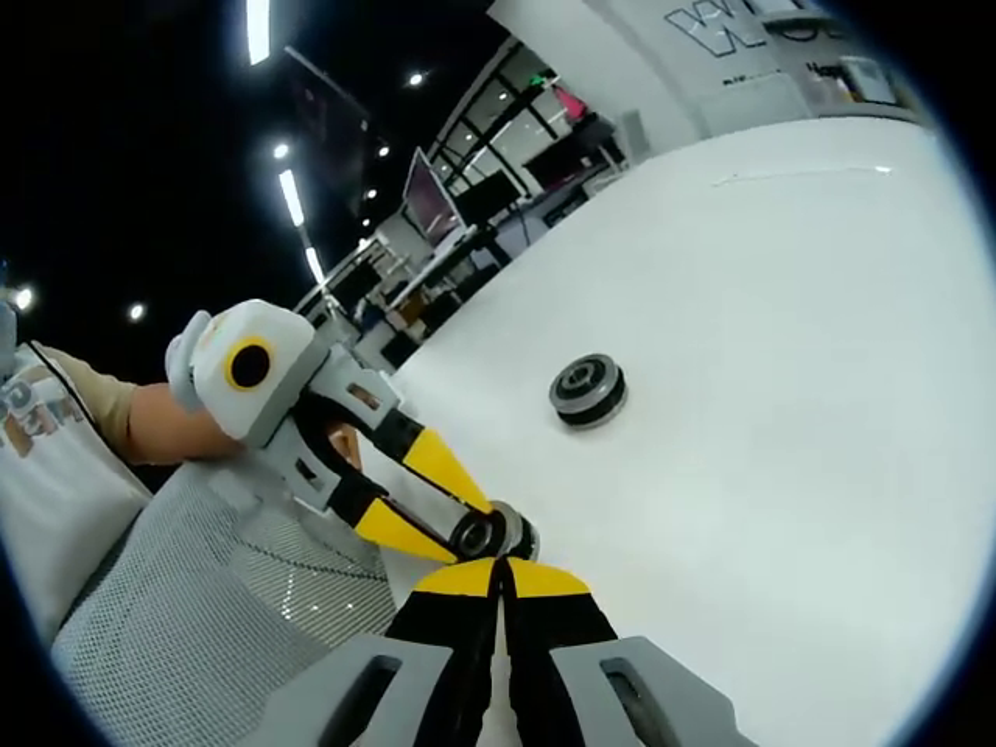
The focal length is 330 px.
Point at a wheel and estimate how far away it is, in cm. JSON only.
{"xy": [590, 391], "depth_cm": 16.3}
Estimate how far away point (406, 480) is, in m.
0.259
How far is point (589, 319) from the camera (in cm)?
26.2
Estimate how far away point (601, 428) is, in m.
0.165
